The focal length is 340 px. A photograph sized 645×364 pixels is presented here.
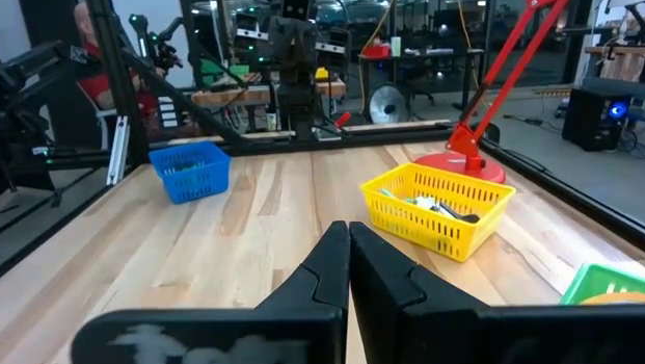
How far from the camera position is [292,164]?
26.47 inches

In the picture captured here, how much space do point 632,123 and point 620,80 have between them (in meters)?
0.421

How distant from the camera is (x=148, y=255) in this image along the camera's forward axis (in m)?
0.413

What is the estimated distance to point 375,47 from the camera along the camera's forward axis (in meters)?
3.910

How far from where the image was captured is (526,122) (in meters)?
3.991

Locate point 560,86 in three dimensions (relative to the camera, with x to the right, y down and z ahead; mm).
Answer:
(2997, -1197, 4227)

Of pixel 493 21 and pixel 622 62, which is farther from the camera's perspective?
pixel 493 21

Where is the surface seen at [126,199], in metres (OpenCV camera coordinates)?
(-0.332, 0.029, 0.570)

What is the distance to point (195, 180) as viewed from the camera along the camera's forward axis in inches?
21.49

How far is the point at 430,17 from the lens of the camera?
395.3 centimetres

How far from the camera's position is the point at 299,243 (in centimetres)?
41.7

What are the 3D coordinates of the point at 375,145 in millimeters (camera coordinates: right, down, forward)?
(118, -82, 759)

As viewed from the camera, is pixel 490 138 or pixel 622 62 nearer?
pixel 490 138

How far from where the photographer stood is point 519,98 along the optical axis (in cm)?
473.0

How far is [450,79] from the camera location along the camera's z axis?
4333 millimetres

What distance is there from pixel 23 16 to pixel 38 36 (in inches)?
6.94

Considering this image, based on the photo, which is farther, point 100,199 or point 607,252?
point 100,199

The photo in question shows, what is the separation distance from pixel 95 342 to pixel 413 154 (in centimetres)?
69.2

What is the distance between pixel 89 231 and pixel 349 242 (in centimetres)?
51.5

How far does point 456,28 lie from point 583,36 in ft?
4.494

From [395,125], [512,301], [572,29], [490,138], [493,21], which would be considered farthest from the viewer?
[493,21]

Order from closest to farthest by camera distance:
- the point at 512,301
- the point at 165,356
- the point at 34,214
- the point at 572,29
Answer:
the point at 165,356 < the point at 512,301 < the point at 34,214 < the point at 572,29

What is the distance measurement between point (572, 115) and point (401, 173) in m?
3.638
